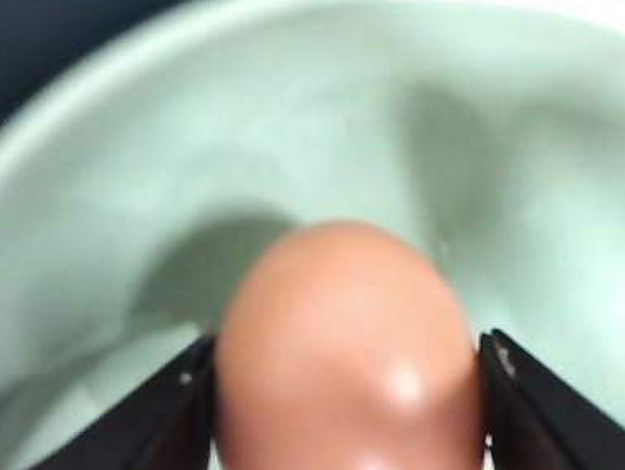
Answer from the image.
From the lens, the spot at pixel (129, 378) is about 14 centimeters away.
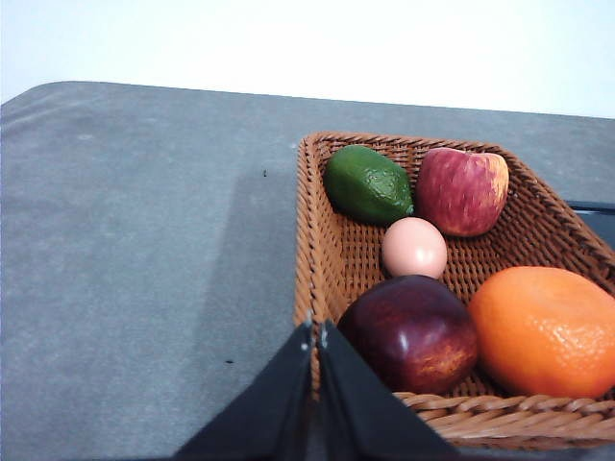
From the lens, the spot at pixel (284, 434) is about 8 centimeters away.
